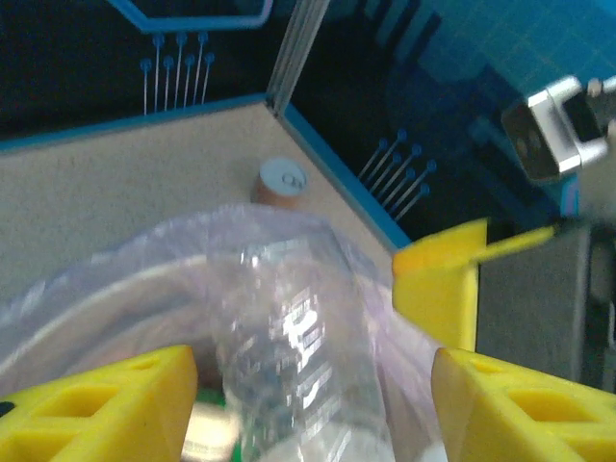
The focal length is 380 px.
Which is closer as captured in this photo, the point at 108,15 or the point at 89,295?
the point at 89,295

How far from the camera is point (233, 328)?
19.6 cm

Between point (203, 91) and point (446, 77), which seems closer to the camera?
point (446, 77)

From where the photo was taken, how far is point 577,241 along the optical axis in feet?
0.386

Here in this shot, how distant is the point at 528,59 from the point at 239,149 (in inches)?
17.60

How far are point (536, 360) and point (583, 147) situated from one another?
9.9 centimetres

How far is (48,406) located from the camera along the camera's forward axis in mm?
64

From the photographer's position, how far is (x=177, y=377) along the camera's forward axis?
0.082 metres

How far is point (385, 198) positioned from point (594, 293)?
59.0cm

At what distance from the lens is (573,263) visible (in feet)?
0.388

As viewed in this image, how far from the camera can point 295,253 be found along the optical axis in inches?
7.86

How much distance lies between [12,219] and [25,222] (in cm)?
1.4

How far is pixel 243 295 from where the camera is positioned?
0.634 feet

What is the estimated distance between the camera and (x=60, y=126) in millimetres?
552

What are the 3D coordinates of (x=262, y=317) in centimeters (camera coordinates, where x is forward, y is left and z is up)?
(19.5, 2.4, -4.5)

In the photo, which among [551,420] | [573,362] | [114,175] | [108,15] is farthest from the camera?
[114,175]

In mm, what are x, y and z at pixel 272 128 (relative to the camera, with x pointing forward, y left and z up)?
(721, 68, 196)

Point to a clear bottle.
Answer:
(299, 347)
